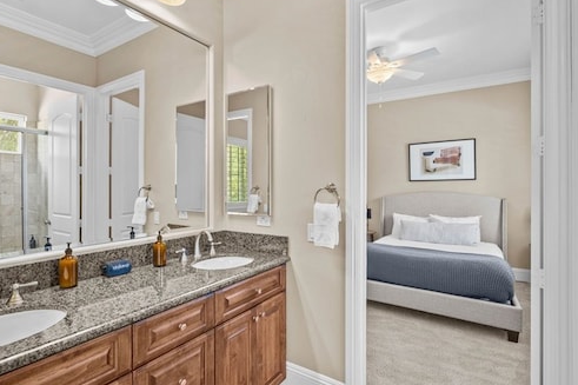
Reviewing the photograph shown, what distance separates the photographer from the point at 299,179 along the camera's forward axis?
6.80 feet

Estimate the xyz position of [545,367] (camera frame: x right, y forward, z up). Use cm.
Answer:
(102, 139, -70)

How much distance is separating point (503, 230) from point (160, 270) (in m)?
4.63

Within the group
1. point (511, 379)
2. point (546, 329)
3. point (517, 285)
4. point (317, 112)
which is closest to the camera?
point (546, 329)

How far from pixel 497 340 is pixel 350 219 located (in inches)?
81.5

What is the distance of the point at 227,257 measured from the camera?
2.13 metres

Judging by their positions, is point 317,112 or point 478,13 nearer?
point 317,112

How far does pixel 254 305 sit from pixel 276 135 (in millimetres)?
1081

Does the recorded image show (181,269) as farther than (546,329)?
Yes

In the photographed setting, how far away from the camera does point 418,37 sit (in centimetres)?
333

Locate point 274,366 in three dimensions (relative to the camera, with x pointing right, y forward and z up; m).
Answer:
(-0.10, 1.99, -1.07)

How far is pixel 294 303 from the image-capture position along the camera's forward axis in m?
2.10

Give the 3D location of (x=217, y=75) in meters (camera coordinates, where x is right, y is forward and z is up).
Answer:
(-0.55, 2.32, 0.87)

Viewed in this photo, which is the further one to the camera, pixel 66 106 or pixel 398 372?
pixel 398 372

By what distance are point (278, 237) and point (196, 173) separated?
0.74 metres

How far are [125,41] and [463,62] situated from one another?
403cm

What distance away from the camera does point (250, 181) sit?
2250 millimetres

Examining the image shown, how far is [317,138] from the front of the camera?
200cm

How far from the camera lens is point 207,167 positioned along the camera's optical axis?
7.57ft

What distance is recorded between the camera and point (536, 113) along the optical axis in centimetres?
146

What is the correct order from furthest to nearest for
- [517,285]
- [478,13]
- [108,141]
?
[517,285] > [478,13] > [108,141]

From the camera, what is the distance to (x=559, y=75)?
1.17 meters

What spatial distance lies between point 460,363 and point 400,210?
2.90 meters
